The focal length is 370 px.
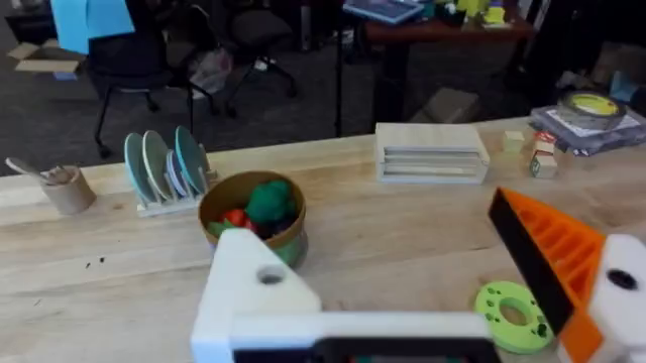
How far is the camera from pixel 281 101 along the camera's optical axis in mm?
2631

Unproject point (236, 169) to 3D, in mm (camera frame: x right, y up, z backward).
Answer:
(-157, 29, -692)

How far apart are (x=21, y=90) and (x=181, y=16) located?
55.10 inches

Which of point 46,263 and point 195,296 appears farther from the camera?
point 46,263

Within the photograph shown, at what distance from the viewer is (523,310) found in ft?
1.492

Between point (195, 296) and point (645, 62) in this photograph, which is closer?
point (195, 296)

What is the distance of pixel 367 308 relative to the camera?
475 millimetres

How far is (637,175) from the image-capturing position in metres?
0.653

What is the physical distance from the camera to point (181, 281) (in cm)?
51.0

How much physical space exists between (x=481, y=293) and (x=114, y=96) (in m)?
2.968

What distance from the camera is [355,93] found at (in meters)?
2.650

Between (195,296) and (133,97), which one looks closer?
(195,296)

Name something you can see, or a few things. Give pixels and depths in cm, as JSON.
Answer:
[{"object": "bucket", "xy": [253, 216], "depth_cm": 49.6}, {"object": "bare white holder", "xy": [430, 139], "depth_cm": 65.8}]

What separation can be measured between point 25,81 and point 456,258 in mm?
3662

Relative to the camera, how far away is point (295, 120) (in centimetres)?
243.6

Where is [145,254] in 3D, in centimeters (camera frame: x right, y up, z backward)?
(-26.0, -10.3, -54.7)

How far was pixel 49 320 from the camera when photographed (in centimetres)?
47.1

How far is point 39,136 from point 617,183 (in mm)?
2927
